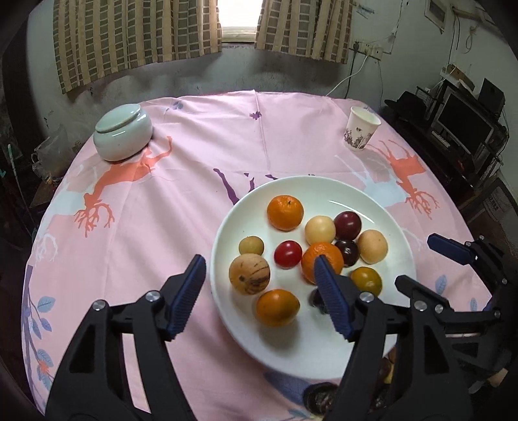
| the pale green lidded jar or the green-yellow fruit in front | the green-yellow fruit |
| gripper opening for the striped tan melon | 4.0 cm |
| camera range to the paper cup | 35.2 cm |
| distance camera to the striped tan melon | 17.7 cm |
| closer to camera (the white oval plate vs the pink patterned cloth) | the white oval plate |
